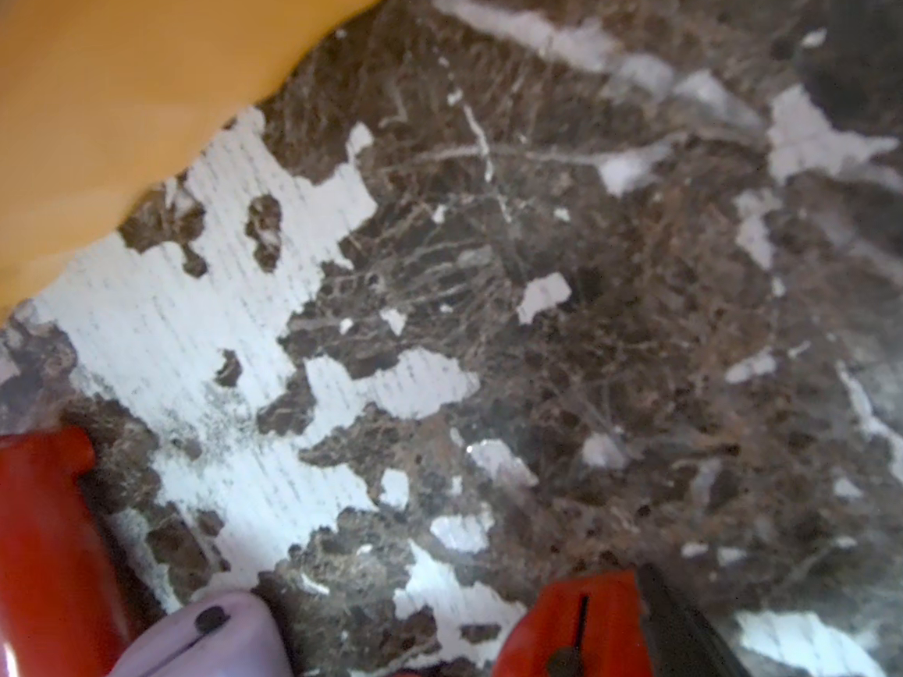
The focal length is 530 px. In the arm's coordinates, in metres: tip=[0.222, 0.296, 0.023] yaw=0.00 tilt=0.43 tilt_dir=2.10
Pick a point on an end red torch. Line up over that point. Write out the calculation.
End red torch: at (570, 676)
Where the gripper would land: (508, 603)
Gap right in the image ≈ 0.013 m
Gap up in the image ≈ -0.002 m
Image right, in the arm's axes = (cos(yaw), sin(yaw)) = (cos(0.00), sin(0.00)) = (1.000, 0.000)
Image up, in the arm's axes = (-sin(yaw), cos(yaw)) = (0.000, 1.000)
Move = gap right × image right + gap up × image up = 0.013 × (1.000, 0.000) + (-0.002) × (0.000, 1.000) = (0.013, -0.002) m
Goal = tip + move = (0.222, 0.296) + (0.013, -0.002) = (0.235, 0.294) m
Length of the move = √(0.013² + (-0.002)²) = 0.013 m
Lined up before the move (within 0.02 m)? 0.013 < 0.02, so yes
